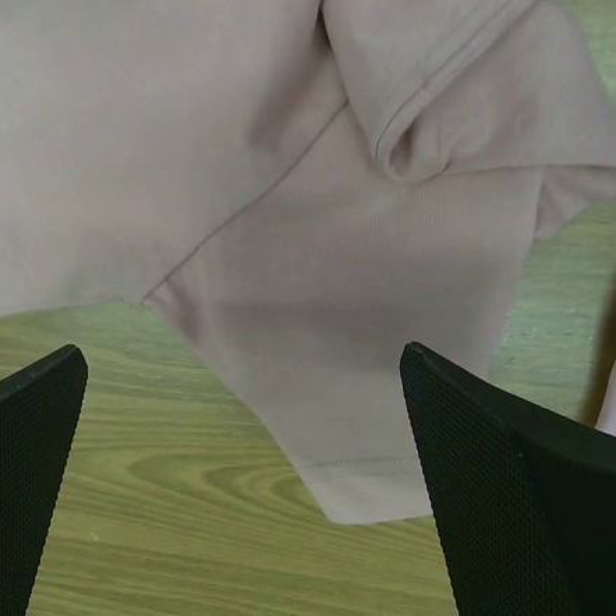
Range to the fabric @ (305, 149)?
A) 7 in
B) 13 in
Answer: A
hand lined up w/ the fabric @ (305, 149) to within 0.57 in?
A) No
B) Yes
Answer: A
